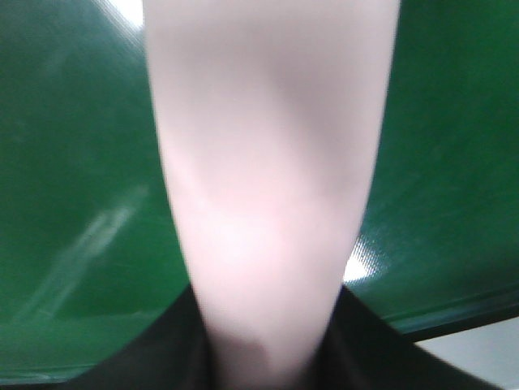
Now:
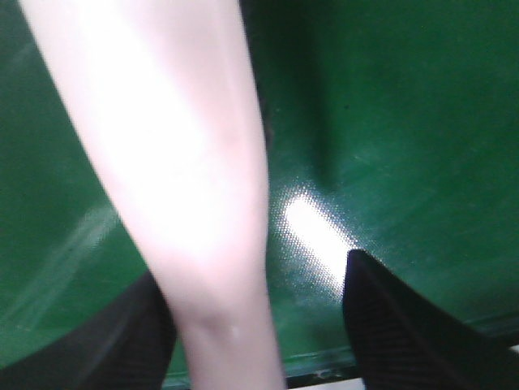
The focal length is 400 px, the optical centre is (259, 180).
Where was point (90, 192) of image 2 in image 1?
[110, 182]
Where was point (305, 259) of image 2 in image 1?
hidden
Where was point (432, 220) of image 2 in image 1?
[418, 203]
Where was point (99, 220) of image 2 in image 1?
[117, 208]
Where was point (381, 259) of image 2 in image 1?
[374, 240]
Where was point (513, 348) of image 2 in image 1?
[498, 322]
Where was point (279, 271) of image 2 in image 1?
hidden
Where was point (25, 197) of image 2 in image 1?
[51, 187]
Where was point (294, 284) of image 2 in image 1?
hidden
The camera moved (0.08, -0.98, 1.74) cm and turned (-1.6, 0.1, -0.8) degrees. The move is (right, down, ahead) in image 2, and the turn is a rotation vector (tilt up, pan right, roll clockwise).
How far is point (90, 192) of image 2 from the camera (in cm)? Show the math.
Match in image 1: (110, 182)
Lens distortion: small
Corrected for the turn = (110, 182) rotated by (1.6, -0.1, 0.8) degrees = (109, 169)
Parallax in y = 169 - 192 = -23 px
Pixels from centre = 169 - 180 = -11 px
Depth = (focal length * move down - pixels from centre * move ahead) / parallax = (400 * (-0.98) - (-11) * 1.74) / (-23) = (-392 - (-19.14)) / (-23) = -372.86 / (-23) = 16.2 cm
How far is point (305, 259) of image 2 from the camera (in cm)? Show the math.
Match in image 1: hidden, so can't triangulate
Estimated depth ~ 17.0 cm
